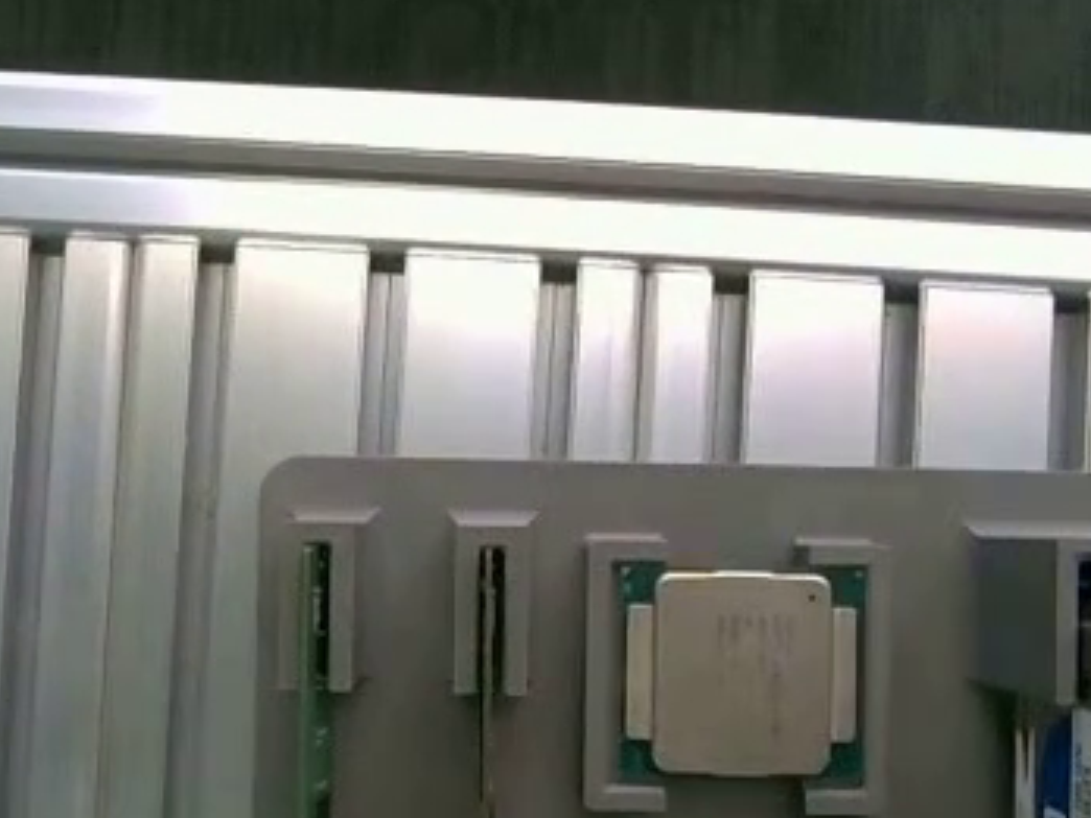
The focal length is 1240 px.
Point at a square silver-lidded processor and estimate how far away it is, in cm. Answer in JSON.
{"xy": [741, 634], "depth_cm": 26.3}
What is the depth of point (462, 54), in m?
1.144
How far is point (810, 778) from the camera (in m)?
0.266
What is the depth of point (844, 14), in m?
1.156
